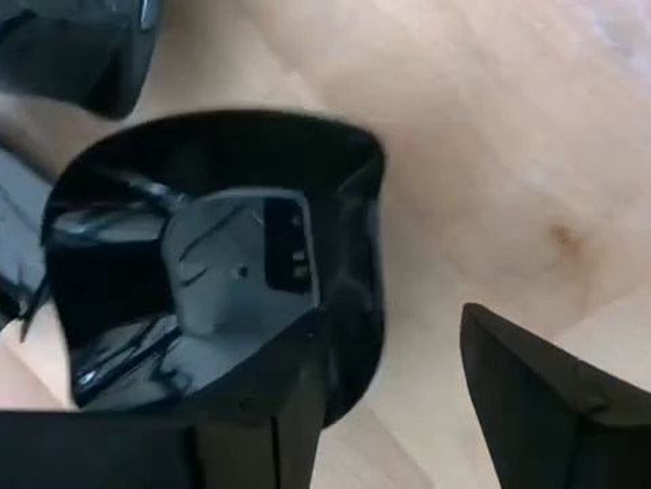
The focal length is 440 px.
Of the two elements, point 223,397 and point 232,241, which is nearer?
point 223,397

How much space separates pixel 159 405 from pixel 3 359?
9.9 cm

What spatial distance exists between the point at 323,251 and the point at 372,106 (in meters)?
0.040

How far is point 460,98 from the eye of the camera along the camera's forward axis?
105 mm

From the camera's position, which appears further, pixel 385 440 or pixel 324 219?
pixel 385 440

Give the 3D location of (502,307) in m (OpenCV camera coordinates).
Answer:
(0.048, 0.017, 0.114)

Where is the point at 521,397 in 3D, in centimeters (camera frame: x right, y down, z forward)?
(3.3, 2.6, 7.1)

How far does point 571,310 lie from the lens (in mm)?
109

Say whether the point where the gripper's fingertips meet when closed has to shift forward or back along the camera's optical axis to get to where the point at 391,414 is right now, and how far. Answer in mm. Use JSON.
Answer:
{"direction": "forward", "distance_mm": 23}

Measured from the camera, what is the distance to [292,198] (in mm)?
103

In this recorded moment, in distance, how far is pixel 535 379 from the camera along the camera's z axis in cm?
6.7

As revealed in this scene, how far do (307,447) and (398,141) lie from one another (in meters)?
0.075

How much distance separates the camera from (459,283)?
0.381 feet

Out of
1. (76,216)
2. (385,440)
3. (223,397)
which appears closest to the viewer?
(223,397)

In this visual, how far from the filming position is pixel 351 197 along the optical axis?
0.104 m

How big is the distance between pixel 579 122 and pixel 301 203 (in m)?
0.068

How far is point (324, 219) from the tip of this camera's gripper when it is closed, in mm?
30

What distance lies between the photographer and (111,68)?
10.4 centimetres

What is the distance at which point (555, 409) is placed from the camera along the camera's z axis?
0.202ft

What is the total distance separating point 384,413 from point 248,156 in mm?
86

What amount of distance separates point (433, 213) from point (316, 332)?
0.047m

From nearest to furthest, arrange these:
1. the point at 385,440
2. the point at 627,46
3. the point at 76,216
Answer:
the point at 627,46, the point at 76,216, the point at 385,440

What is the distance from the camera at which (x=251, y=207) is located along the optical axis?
0.106m

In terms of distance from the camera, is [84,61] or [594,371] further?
[84,61]

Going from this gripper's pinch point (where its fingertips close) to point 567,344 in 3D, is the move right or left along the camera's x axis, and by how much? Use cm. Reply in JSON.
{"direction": "right", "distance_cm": 4.7}

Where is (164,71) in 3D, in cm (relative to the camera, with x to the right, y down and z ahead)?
(-4.5, -4.9, 12.6)

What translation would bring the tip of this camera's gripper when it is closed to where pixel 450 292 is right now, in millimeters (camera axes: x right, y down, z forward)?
(18, -6, 9)
